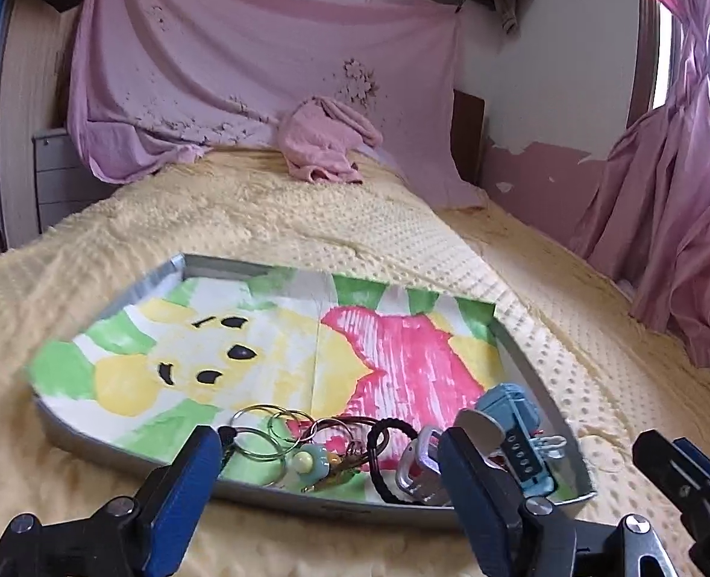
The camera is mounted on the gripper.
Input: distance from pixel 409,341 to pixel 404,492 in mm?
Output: 185 mm
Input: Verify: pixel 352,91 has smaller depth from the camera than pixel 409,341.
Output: No
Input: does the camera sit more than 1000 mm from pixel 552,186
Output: Yes
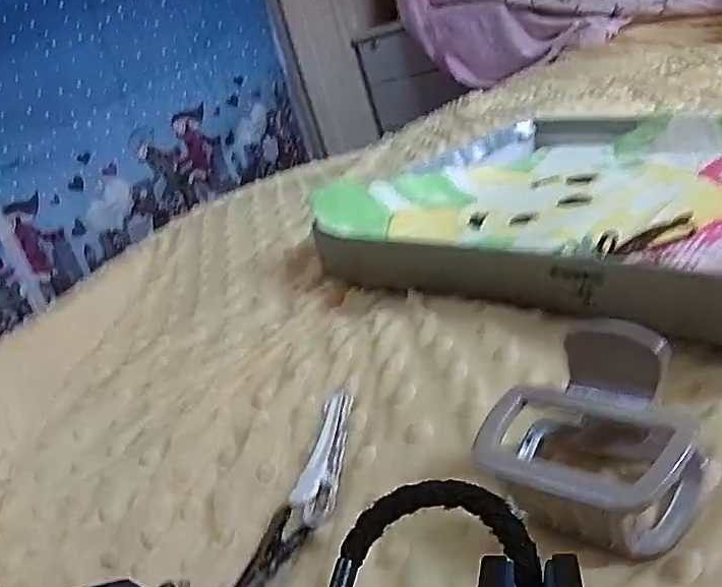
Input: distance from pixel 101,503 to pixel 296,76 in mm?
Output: 1349 mm
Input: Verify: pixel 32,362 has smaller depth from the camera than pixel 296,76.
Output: Yes
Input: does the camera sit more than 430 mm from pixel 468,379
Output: No
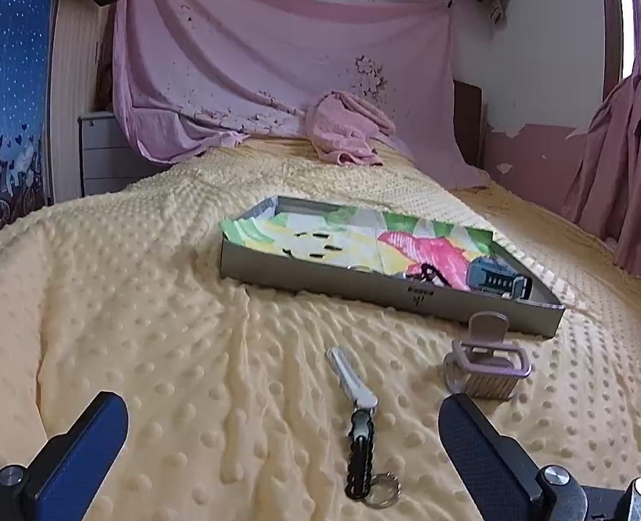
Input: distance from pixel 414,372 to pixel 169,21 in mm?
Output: 1775 mm
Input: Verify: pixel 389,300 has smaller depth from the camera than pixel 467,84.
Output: Yes
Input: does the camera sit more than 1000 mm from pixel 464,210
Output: No
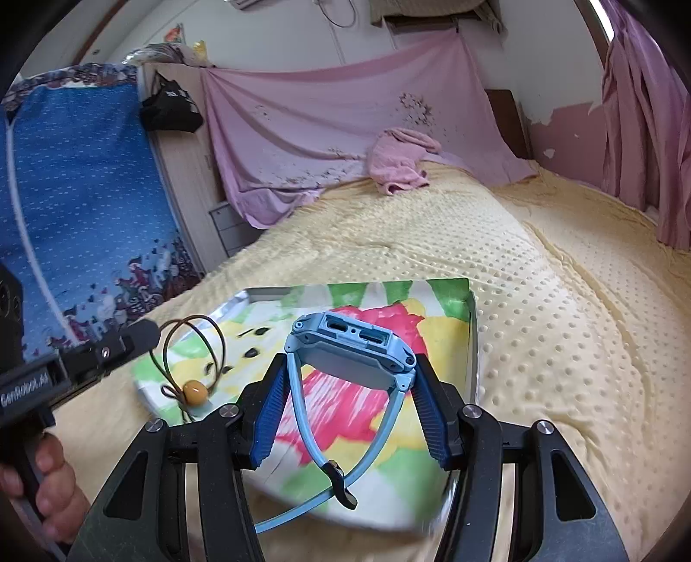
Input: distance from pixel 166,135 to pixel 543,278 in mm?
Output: 1648 mm
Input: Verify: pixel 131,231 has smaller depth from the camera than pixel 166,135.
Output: Yes
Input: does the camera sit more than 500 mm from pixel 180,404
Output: No
